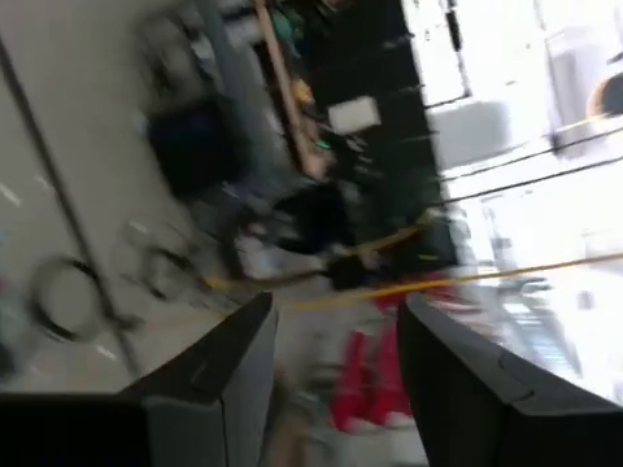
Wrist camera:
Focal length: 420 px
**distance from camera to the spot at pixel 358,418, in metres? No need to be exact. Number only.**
3.26

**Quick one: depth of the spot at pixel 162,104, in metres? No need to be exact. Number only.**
2.53

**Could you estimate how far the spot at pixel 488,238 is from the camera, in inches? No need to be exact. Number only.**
131

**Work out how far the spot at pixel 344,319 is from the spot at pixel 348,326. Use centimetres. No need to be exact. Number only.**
18

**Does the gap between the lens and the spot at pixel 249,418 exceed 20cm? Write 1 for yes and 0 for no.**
0

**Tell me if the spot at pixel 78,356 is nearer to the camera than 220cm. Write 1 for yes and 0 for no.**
1

